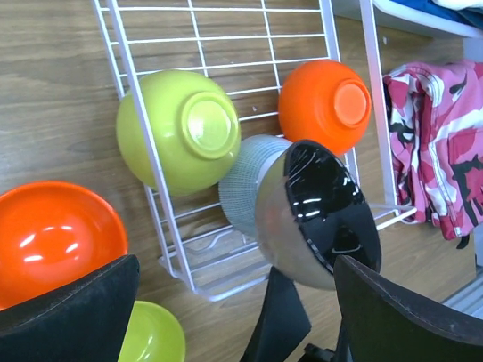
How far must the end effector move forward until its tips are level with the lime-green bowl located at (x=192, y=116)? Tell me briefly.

About 14.9 cm, forward only.

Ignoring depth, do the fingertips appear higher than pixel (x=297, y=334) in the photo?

Yes.

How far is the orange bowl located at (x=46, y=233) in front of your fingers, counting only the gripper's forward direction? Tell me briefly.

9.8 cm or so.

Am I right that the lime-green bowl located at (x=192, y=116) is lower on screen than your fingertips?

No.

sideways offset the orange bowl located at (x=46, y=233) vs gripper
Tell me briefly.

Approximately 16.7 cm left.

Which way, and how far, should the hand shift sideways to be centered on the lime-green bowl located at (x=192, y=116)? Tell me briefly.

About 3.7 cm left, I think.

